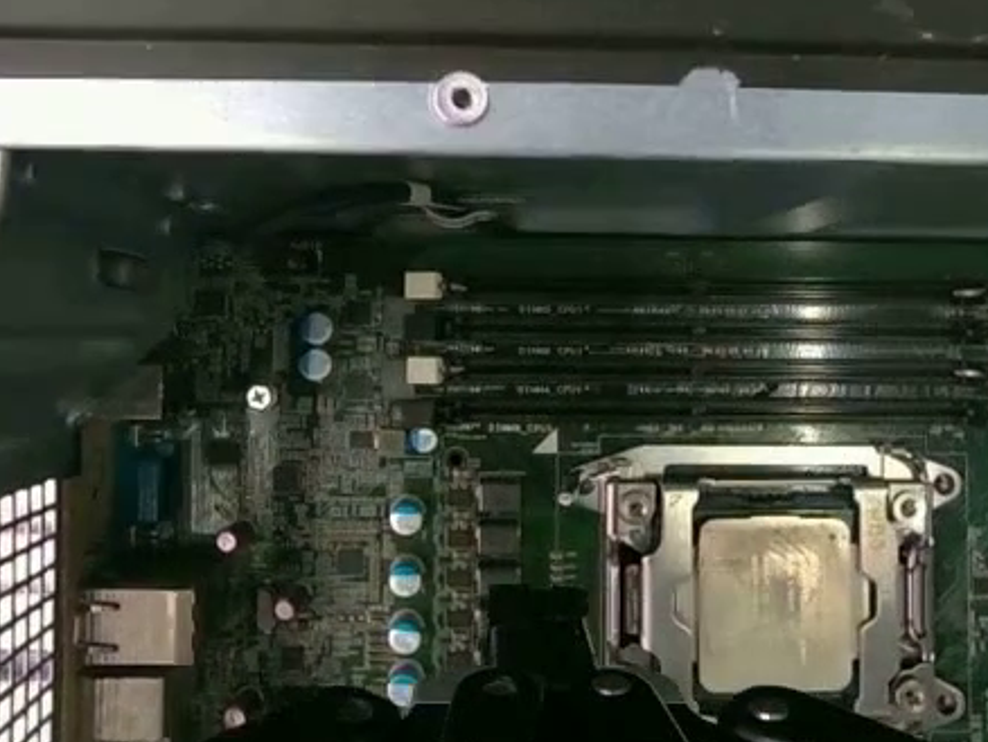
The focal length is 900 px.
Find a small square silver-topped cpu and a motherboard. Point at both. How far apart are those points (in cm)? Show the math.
Small square silver-topped cpu: at (779, 601), depth ~ 22.0 cm
Motherboard: at (878, 477), depth ~ 22.5 cm
Offset across the image ~ 4.0 cm
Depth offset = 22.5 - 22.0 = 0.5 cm
Total distance = sqrt(offset across the image**2 + depth offset**2) = sqrt(4.0**2 + 0.5**2) = 4.0 cm
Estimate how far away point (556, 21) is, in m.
0.081
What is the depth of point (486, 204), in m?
0.198
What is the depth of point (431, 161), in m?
0.088
